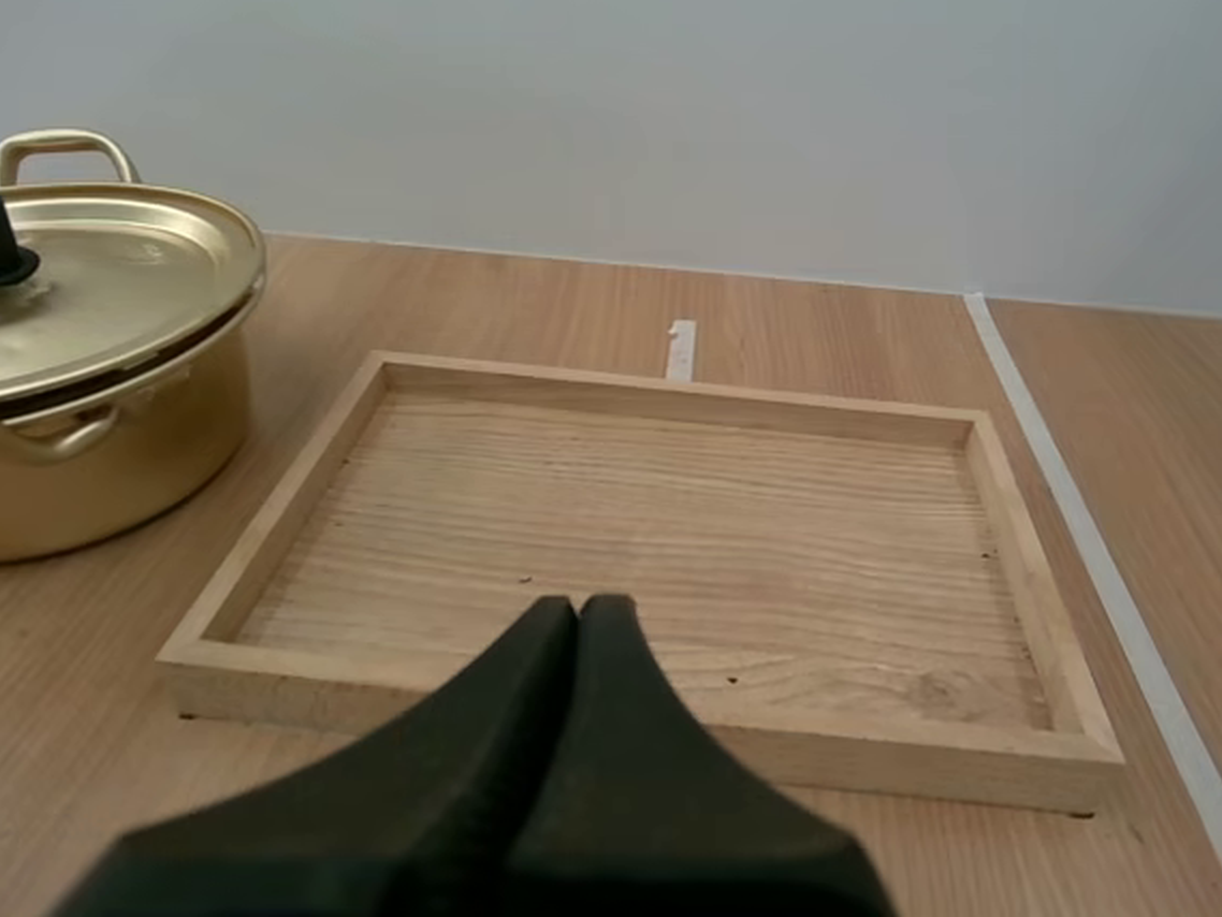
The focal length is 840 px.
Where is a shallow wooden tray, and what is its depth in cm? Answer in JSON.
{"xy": [832, 563], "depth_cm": 29.4}
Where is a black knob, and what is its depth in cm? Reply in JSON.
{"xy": [11, 263], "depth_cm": 27.9}
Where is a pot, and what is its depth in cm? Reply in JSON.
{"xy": [121, 284], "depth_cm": 28.9}
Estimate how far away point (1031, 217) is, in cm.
45.8
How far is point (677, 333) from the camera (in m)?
0.430
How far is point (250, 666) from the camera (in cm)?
22.7
